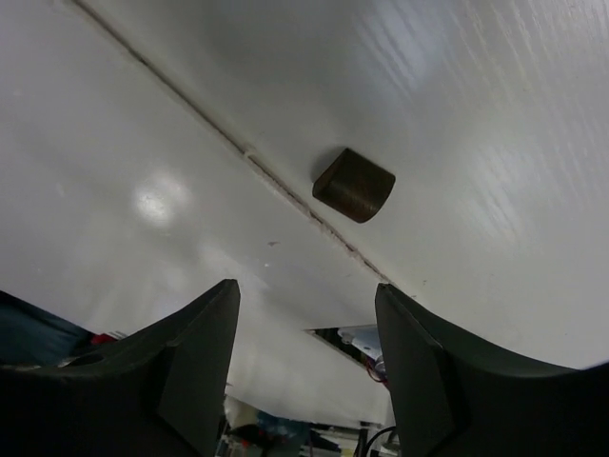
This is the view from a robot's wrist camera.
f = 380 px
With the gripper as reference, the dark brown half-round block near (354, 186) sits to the right.
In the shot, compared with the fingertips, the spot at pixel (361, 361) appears lower.
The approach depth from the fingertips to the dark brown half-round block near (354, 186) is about 52 mm.
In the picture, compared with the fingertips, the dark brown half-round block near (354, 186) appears higher.
